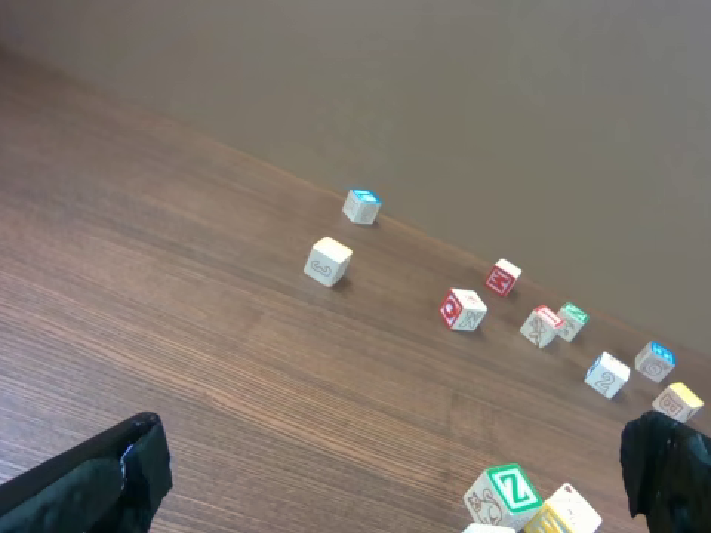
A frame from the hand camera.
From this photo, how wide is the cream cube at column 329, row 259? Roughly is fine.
Best guess: 0.03m.
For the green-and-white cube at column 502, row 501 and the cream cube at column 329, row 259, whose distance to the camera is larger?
I'd go with the cream cube.
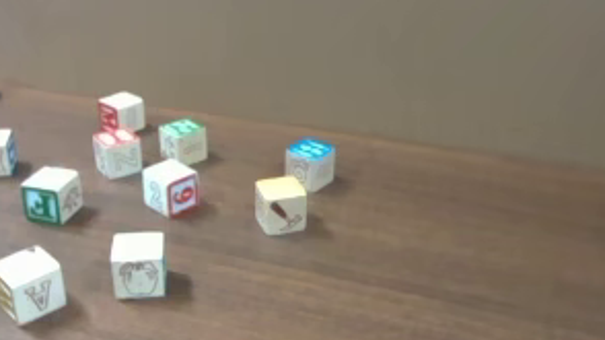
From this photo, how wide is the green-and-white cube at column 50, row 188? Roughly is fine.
Best guess: 0.04m.
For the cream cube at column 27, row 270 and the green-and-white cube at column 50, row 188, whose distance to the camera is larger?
I'd go with the green-and-white cube.
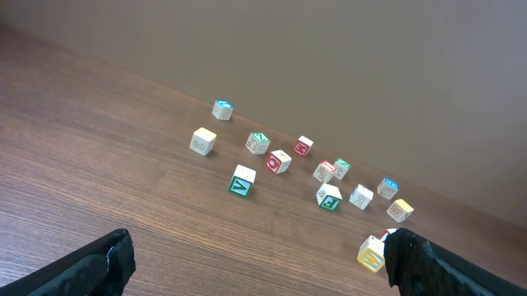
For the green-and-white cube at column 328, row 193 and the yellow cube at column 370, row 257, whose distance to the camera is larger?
I'd go with the green-and-white cube.
